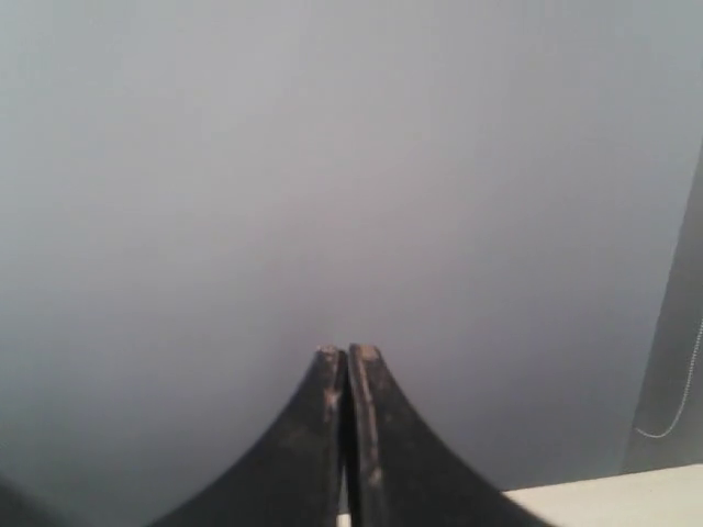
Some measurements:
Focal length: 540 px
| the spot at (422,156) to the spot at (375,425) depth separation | 549 millimeters |
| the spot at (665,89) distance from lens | 601 millimeters |
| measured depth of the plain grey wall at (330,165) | 632 millimeters |
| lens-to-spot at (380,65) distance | 575 millimeters |
